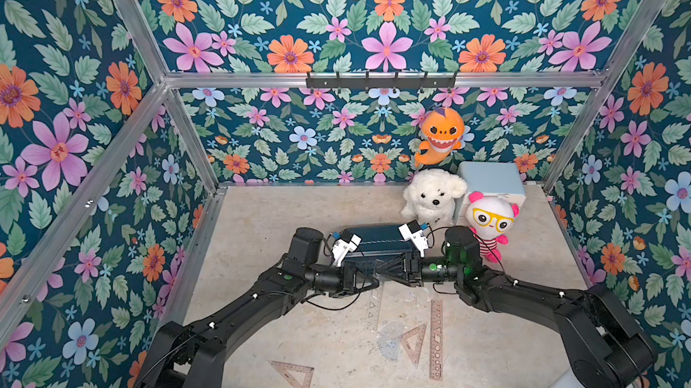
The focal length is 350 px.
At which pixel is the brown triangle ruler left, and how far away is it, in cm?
(283, 368), 84.0 cm
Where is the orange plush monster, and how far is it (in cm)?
(443, 128), 98.7 cm
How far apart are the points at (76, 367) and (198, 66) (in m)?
0.755
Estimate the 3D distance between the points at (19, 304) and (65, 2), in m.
0.562
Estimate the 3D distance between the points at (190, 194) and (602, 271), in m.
1.279
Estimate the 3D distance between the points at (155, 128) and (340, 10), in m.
0.583
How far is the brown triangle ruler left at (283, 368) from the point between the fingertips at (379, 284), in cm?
31.3
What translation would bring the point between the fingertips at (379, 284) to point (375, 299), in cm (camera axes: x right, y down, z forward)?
-0.9, 3.2, -1.2
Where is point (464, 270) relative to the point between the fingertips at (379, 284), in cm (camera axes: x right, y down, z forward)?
16.7, -4.5, -8.4
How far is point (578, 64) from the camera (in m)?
0.935
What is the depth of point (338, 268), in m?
0.753
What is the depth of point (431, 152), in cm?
106.9
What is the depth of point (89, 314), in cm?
72.9
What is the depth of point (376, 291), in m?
0.793
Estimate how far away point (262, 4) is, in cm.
81.7
